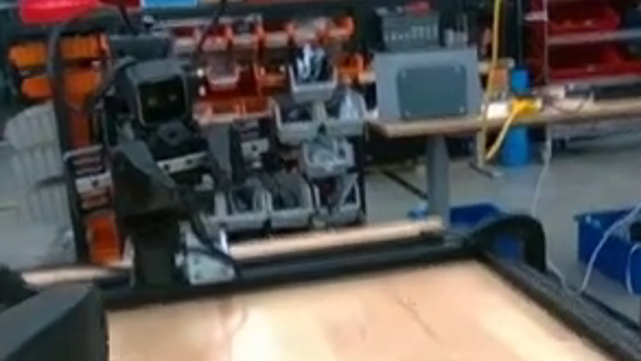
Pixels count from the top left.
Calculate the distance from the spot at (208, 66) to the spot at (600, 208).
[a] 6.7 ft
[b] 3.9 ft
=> [a] 6.7 ft
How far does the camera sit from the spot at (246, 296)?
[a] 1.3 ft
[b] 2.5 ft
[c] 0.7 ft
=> [b] 2.5 ft
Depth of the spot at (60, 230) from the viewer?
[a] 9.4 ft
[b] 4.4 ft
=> [a] 9.4 ft
